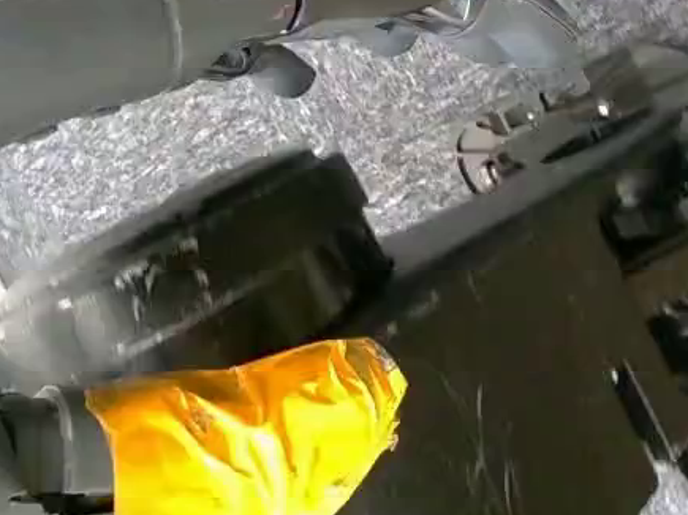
Operator: What is the distance between the camera and the spot at 89,334? Use a full sentence.
Robot: The depth of the spot at 89,334 is 0.149 meters.
Operator: How far away from the viewer does the spot at 476,357 sit? Use a full sentence.
Robot: Relative to the camera, the spot at 476,357 sits at a depth of 0.175 meters.
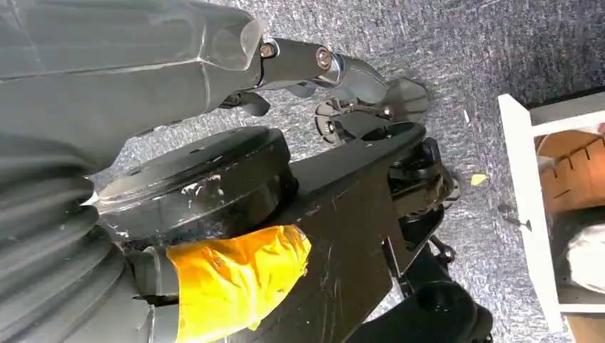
Operator: What is the distance between the camera and the spot at 499,253? Use a full sentence.
Robot: The depth of the spot at 499,253 is 0.705 meters.
Operator: How far away from the viewer does the spot at 584,24 sit? Use a full sentence.
Robot: Relative to the camera, the spot at 584,24 sits at a depth of 0.489 meters.
